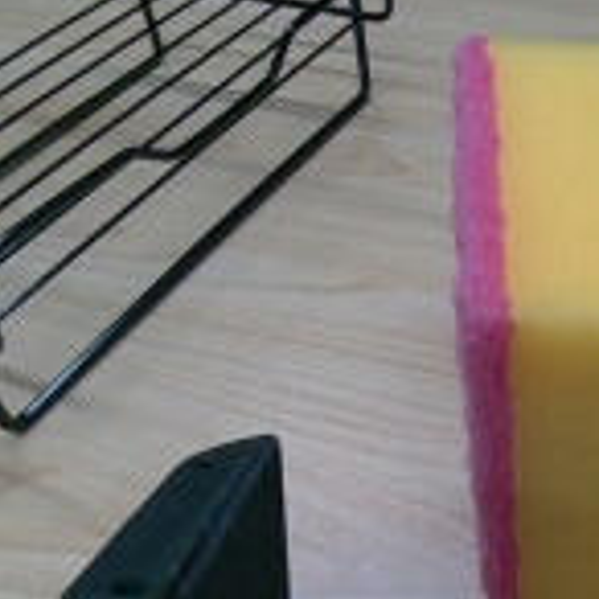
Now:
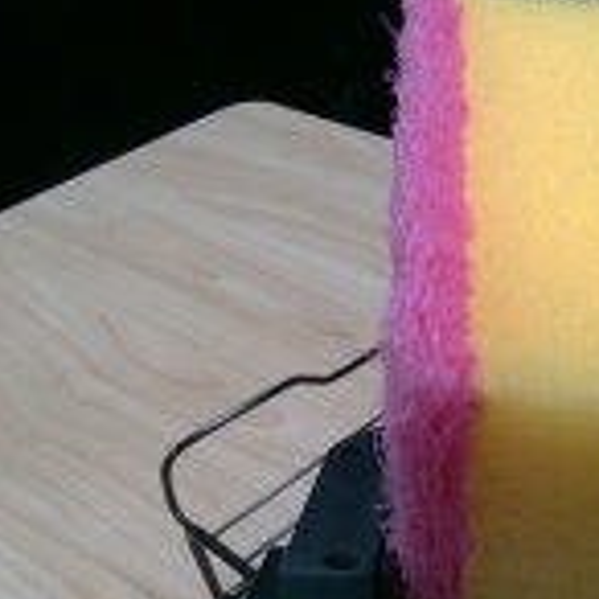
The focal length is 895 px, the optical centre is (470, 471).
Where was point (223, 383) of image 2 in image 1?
out of view
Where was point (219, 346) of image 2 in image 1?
out of view
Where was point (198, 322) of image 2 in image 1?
out of view
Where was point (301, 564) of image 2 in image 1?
on the gripper
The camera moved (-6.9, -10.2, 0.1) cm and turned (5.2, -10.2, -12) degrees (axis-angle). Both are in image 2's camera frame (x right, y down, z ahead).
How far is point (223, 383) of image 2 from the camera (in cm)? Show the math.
Match in image 1: out of view, so can't triangulate
Depth by eye ≈ 41.4 cm
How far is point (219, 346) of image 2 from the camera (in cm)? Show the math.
Match in image 1: out of view, so can't triangulate
Depth by eye ≈ 43.3 cm
